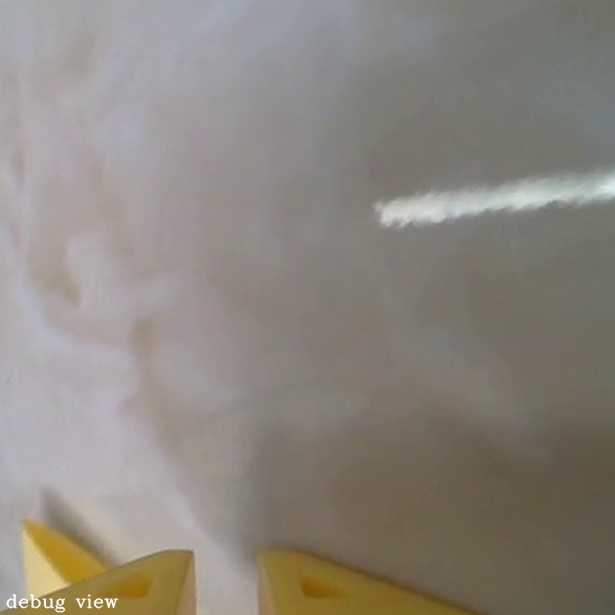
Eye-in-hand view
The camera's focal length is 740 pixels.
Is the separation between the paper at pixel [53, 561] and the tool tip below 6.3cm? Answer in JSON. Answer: {"answer": true}
